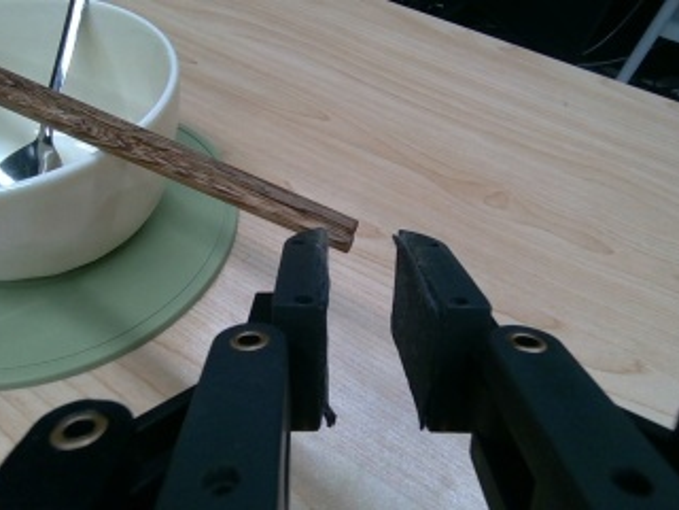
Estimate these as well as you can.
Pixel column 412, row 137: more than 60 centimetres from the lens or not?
No
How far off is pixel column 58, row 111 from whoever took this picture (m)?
0.111 metres
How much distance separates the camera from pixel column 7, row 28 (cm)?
18.2 centimetres
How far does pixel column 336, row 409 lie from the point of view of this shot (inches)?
6.3 inches
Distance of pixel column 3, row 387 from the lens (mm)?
148 millimetres
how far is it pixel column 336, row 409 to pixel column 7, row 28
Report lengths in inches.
7.8 inches
